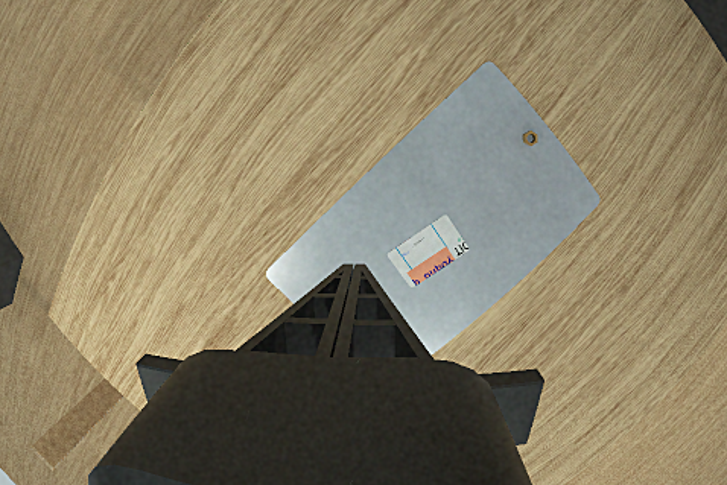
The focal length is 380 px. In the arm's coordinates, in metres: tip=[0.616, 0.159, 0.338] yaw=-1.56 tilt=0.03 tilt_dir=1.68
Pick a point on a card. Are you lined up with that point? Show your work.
Card: pixel (428, 251)
Going straight down, the gripper lands at: (376, 195)
Error right in the image ≈ 0.062 m
Error up in the image ≈ -0.067 m
Image right, in the arm's axes = (cos(yaw), sin(yaw)) = (cos(-1.56), sin(-1.56)) = (0.011, -1.000)
Image up, in the arm's axes = (-sin(yaw), cos(yaw)) = (1.000, 0.011)
Move = error right · image right + error up · image up = 0.062 · (0.011, -1.000) + (-0.067) · (1.000, 0.011) = (-0.066, -0.063) m
Target = tip + move = (0.616, 0.159) + (-0.066, -0.063) = (0.550, 0.096) m
Length of the move = √((-0.066)² + (-0.063)²) = 0.091 m
Lined up (within 0.02 m)? 0.091 ≥ 0.02, so no
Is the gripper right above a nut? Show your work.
Nut: pixel (534, 139)
Going straight down, the gripper lands at: (376, 195)
Error right in the image ≈ 0.188 m
Error up in the image ≈ 0.071 m
Image right, in the arm's axes = (cos(yaw), sin(yaw)) = (cos(-1.56), sin(-1.56)) = (0.011, -1.000)
Image up, in the arm's axes = (-sin(yaw), cos(yaw)) = (1.000, 0.011)
Move = error right · image right + error up · image up = 0.188 · (0.011, -1.000) + 0.071 · (1.000, 0.011) = (0.073, -0.187) m
Target = tip + move = (0.616, 0.159) + (0.073, -0.187) = (0.689, -0.028) m
Length of the move = √(0.073² + (-0.187)²) = 0.201 m
Lined up (within 0.02 m)? 0.201 ≥ 0.02, so no
